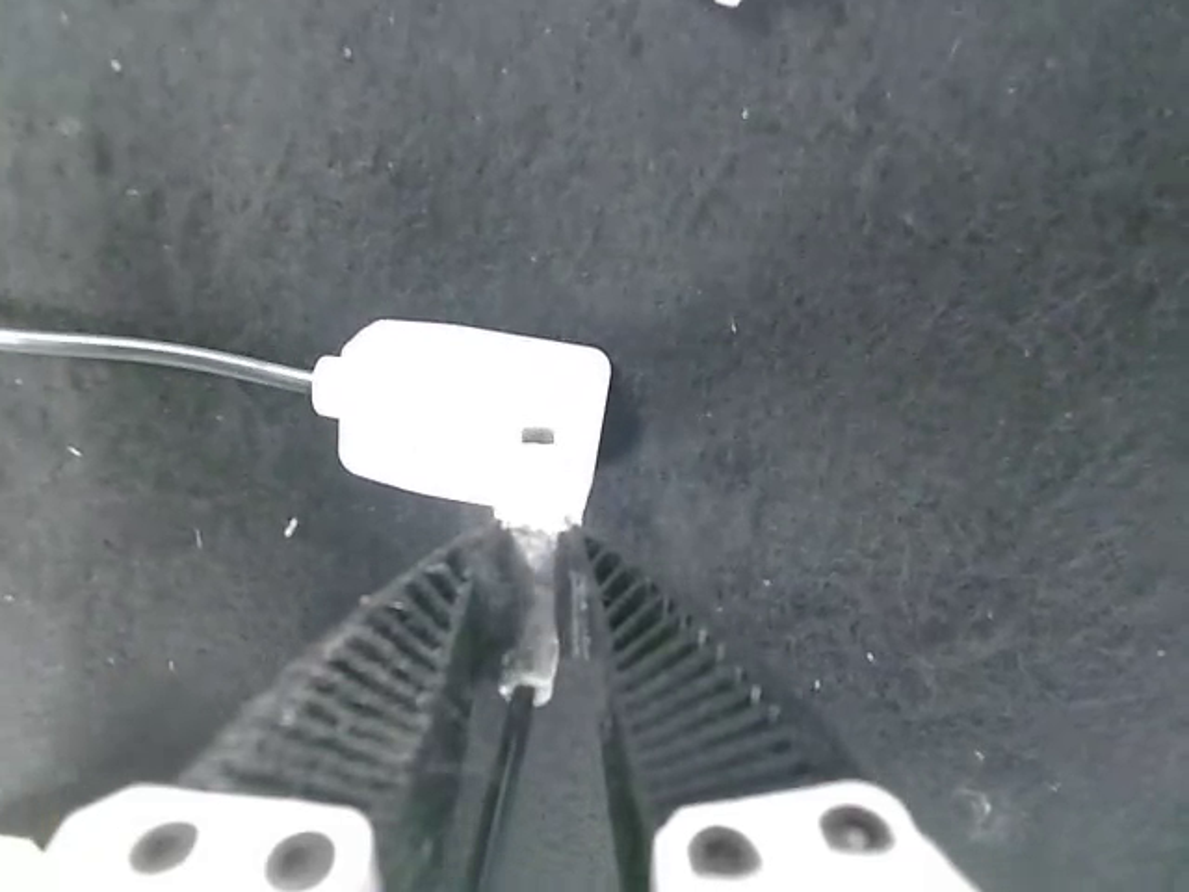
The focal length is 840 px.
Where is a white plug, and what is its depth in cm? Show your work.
Pixel: (459, 413)
Edge pixels: (442, 497), (469, 328)
Apparent size = sqrt((469 - 442)^2 + (497 - 328)^2) = 171 px
True size ≈ 3.2 cm
Depth = focal length * true size / apparent size = 840 * 3.2 / 171 = 15.7 cm
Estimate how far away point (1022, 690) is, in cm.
18.9
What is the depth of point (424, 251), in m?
0.161
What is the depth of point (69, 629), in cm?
20.5
